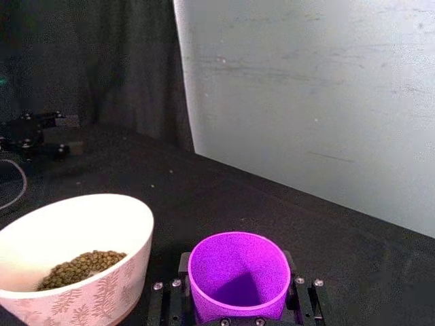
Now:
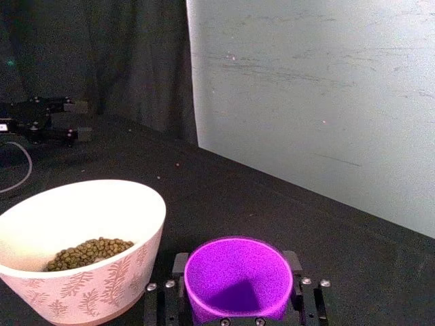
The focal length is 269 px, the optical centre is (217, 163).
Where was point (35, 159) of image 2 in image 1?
[31, 173]
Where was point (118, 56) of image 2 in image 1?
[110, 65]
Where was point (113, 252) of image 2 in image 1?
[106, 265]
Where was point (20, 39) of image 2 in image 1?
[11, 53]
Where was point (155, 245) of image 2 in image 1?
[143, 258]
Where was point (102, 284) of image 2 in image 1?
[91, 299]
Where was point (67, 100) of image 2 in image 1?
[58, 114]
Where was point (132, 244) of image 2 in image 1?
[125, 255]
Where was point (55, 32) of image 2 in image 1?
[45, 45]
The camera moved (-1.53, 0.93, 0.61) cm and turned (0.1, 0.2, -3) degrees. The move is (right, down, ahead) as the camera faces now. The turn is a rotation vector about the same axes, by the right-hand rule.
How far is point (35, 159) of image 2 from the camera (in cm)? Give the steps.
In image 1: (31, 173)
Lens distortion: small
Without the rotation = (31, 173) rotated by (-0.1, -0.2, 3) degrees = (29, 164)
Parallax in x = 29 − 35 = -6 px, too small to triangulate
Depth by eye ≈ 51.9 cm
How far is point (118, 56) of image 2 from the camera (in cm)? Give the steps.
In image 1: (110, 65)
Lens distortion: small
Without the rotation = (110, 65) rotated by (-0.1, -0.2, 3) degrees = (114, 60)
Parallax in x = 114 − 118 = -4 px, too small to triangulate
Depth by eye ≈ 84.8 cm
